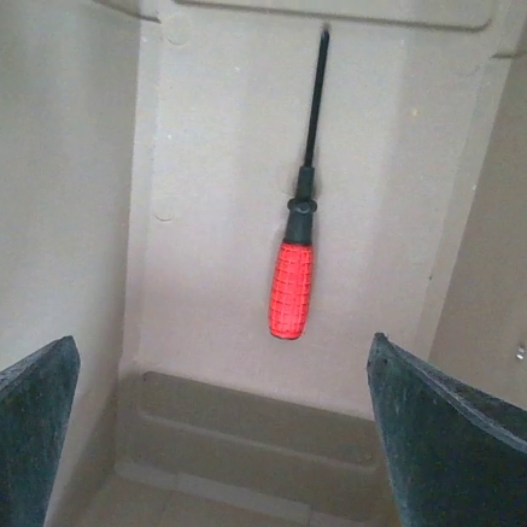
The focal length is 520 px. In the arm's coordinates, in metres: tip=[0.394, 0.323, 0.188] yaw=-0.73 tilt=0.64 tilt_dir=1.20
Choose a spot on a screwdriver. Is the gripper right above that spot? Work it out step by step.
Screwdriver: at (292, 276)
Spot straight below the gripper: (291, 242)
Gap right in the picture: about 0.001 m
Gap up in the picture: about -0.019 m
Picture right, in the arm's axes = (cos(yaw), sin(yaw)) = (cos(-0.73), sin(-0.73)) = (0.745, -0.667)
Picture up, in the arm's axes = (-sin(yaw), cos(yaw)) = (0.667, 0.745)
Move = gap right * picture right + gap up * picture up = 0.001 * (0.745, -0.667) + (-0.019) * (0.667, 0.745) = (-0.012, -0.015) m
New position = tip + move = (0.394, 0.323) + (-0.012, -0.015) = (0.382, 0.308) m
Distance to move = sqrt((-0.012)^2 + (-0.015)^2) = 0.019 m
Lined up (within 0.02 m)? 0.019 < 0.02, so yes
